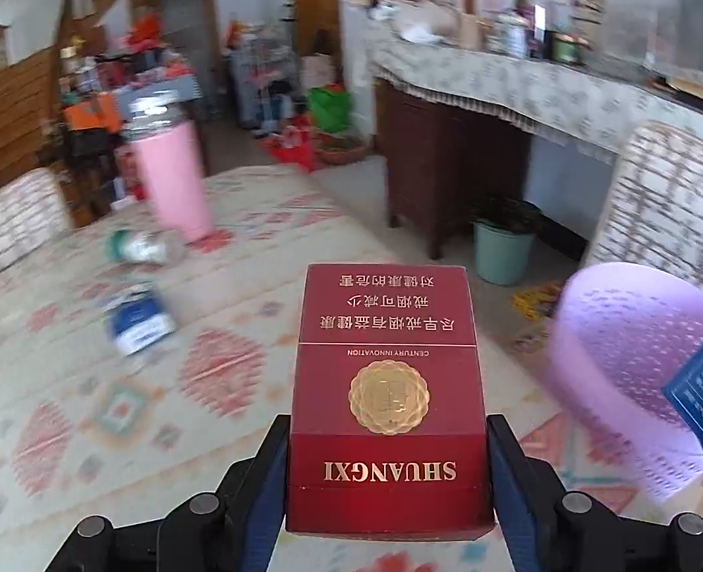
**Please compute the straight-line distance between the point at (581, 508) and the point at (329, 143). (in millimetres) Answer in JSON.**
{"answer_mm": 2960}

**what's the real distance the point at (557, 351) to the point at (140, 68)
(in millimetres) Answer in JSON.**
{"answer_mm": 3356}

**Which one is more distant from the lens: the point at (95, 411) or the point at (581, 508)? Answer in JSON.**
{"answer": "point at (95, 411)"}

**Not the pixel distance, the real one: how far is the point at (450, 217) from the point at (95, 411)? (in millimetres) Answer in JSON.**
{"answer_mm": 1540}

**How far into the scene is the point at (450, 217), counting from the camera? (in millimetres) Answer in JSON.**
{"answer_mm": 1632}

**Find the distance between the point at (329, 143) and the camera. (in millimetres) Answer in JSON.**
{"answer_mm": 2813}

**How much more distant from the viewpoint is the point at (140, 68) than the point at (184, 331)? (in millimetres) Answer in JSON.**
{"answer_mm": 2150}

